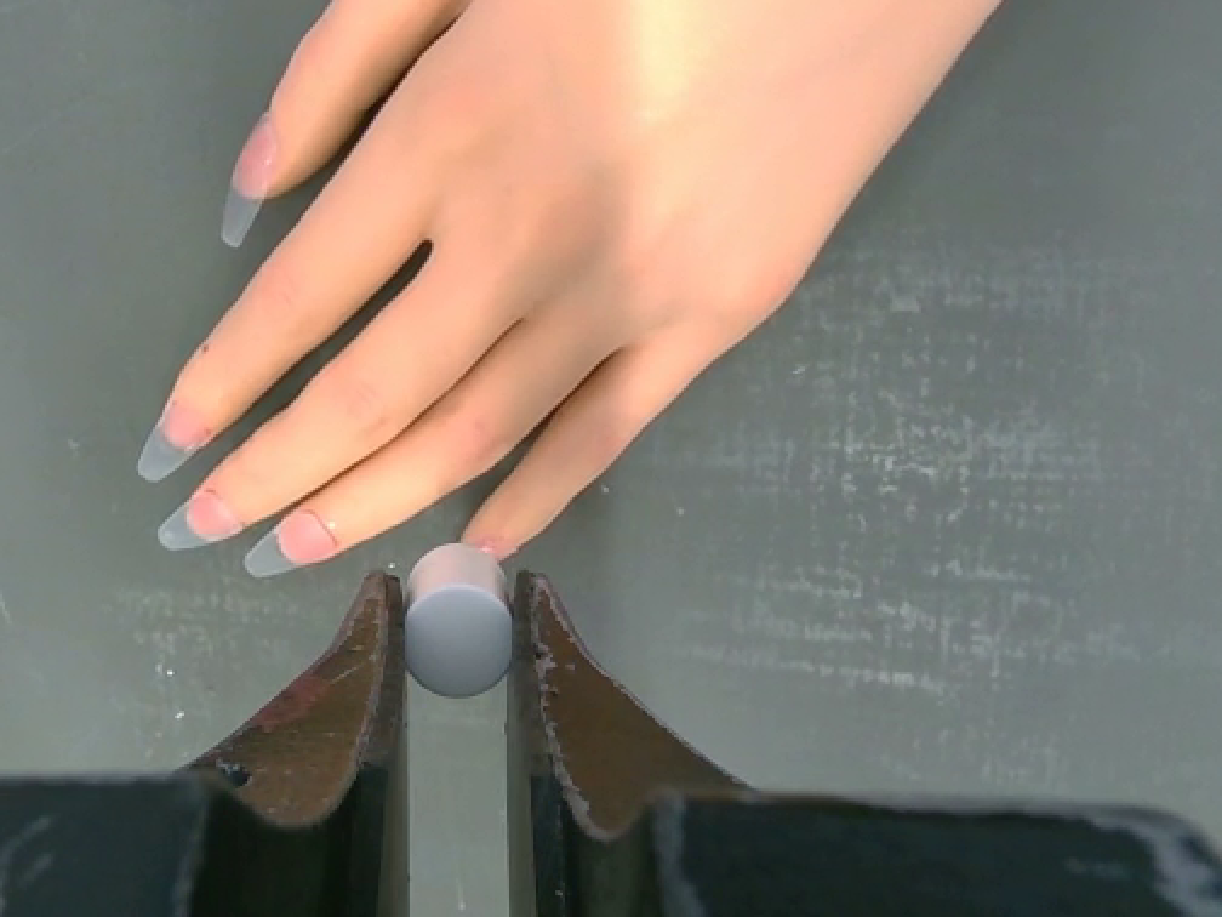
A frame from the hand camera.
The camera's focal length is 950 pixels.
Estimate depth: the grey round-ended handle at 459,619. About 0.126 m.
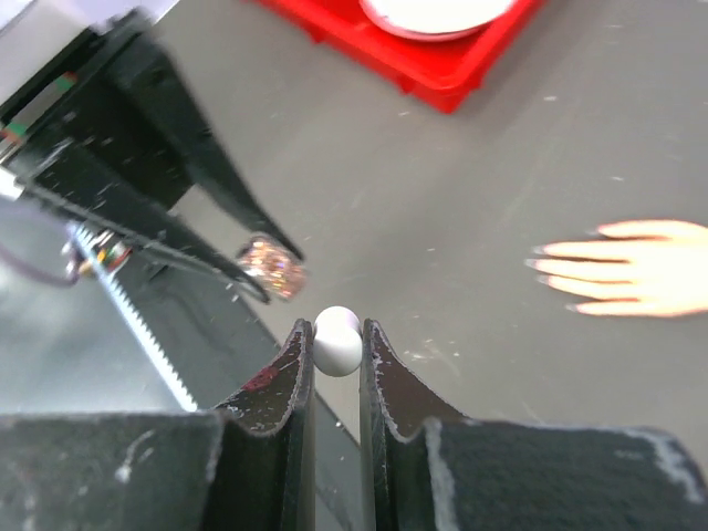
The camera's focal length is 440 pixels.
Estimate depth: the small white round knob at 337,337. About 0.125 m.
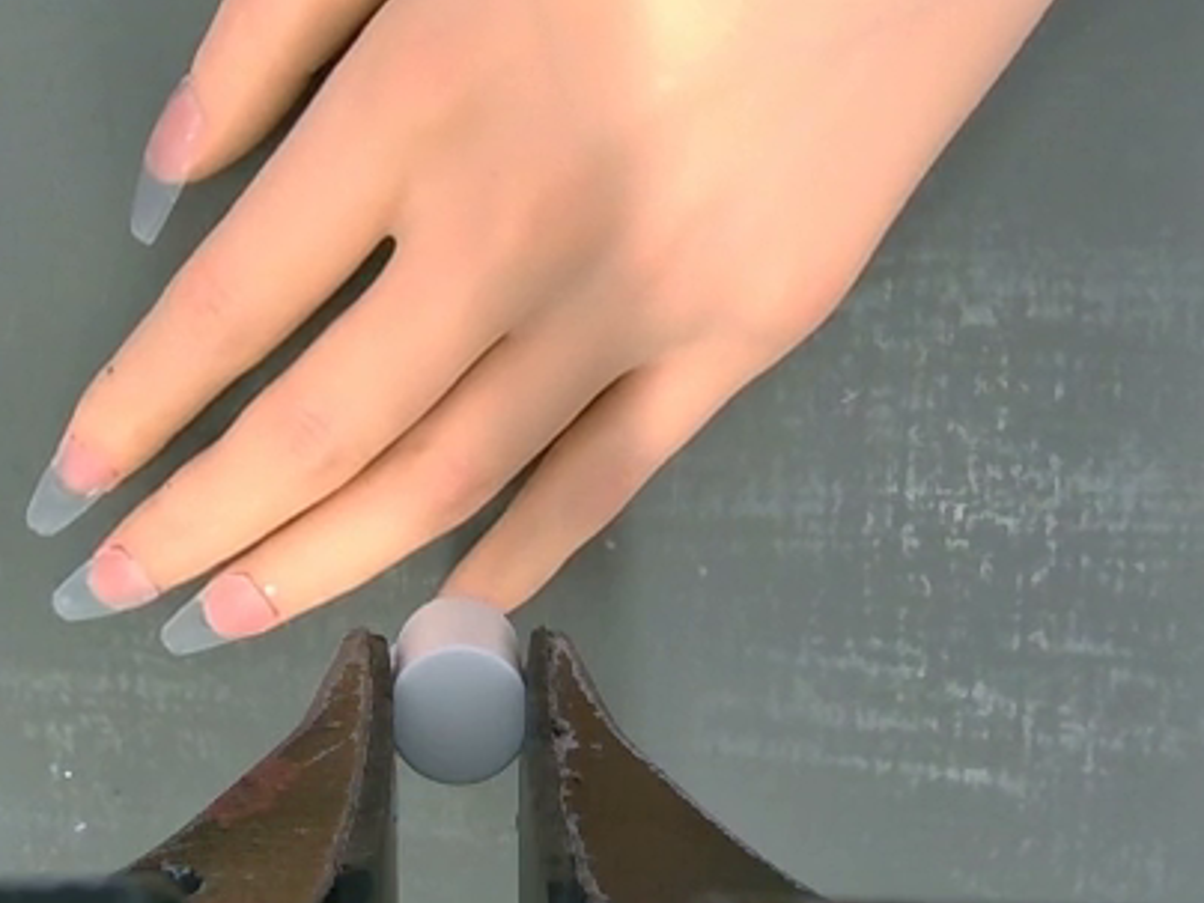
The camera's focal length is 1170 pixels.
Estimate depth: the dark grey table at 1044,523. About 0.170 m.
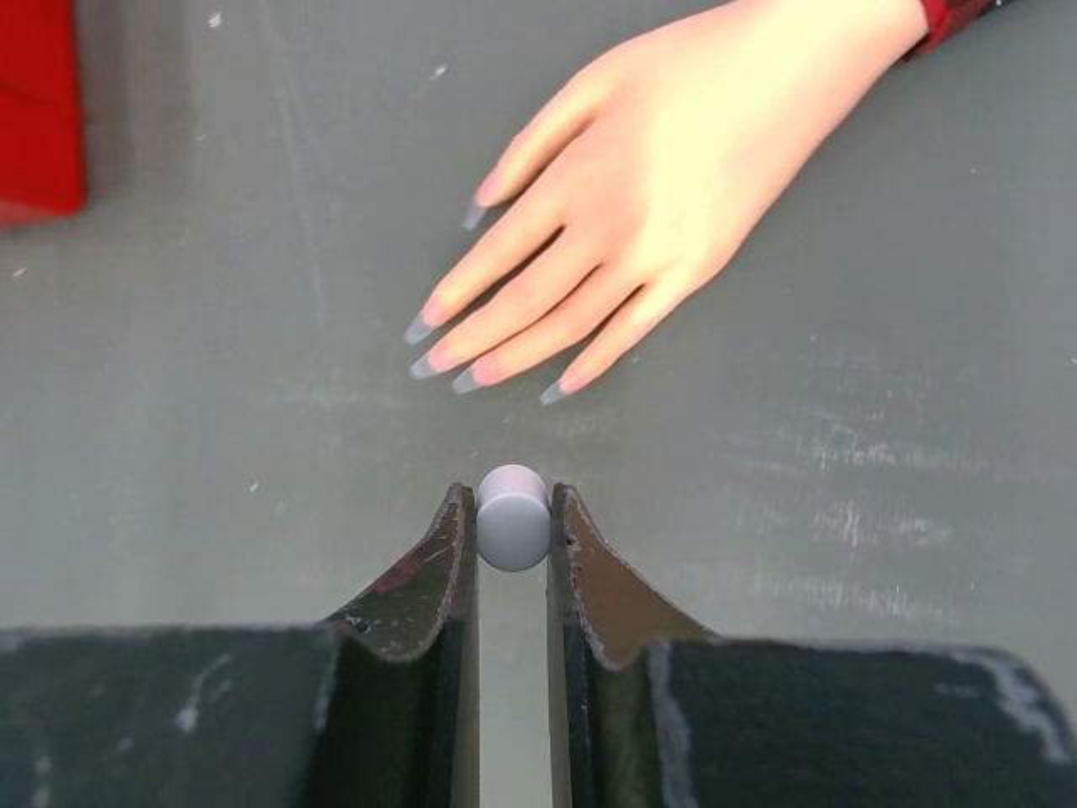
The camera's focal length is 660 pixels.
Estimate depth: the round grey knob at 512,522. About 0.127 m.
